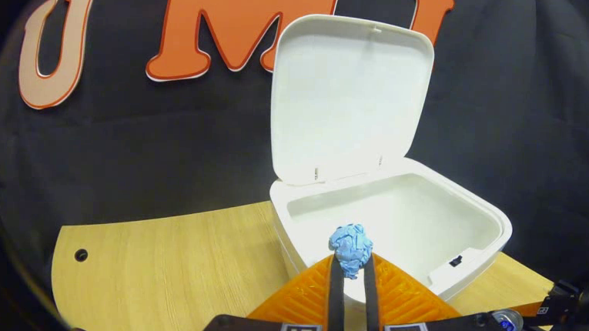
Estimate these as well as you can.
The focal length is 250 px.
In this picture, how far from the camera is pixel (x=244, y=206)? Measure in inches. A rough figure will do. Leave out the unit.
27
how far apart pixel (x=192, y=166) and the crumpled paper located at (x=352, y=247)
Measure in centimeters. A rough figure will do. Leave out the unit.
46
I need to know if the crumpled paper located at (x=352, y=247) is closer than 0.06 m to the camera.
no
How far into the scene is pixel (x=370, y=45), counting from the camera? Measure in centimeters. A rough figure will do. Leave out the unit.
22
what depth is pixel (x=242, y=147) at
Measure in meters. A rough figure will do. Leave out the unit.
0.51
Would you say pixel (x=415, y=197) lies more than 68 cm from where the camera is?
no
